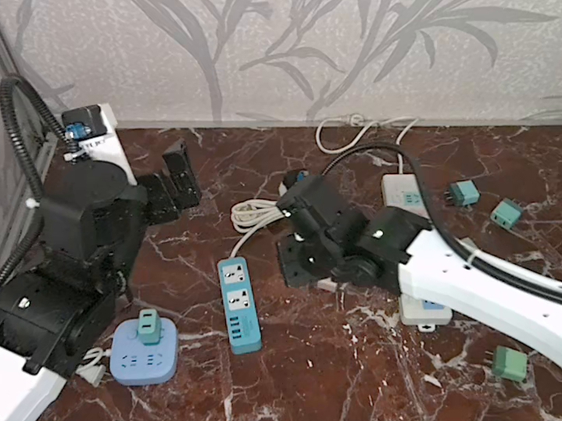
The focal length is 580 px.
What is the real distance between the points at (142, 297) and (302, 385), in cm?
31.2
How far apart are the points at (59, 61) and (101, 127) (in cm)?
67.1
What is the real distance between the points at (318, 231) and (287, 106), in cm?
65.1
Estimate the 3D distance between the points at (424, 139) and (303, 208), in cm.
66.6
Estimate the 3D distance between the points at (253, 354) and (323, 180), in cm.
41.4
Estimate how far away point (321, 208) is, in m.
0.623
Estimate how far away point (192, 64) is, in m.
1.173
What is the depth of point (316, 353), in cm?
92.7
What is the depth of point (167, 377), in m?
0.878
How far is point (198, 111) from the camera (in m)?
1.271
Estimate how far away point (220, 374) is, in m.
0.902
